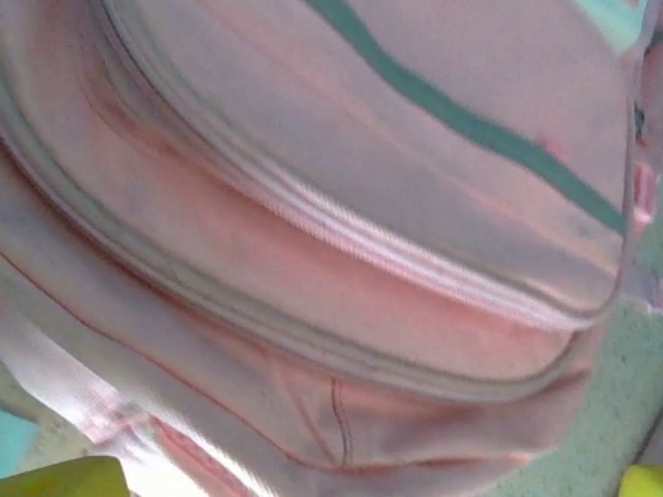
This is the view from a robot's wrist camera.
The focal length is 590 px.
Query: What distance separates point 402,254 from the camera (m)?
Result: 0.175m
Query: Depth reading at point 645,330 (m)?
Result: 0.404m
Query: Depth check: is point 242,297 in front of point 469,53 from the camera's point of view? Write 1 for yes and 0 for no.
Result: 1
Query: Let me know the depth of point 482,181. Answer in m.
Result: 0.196m
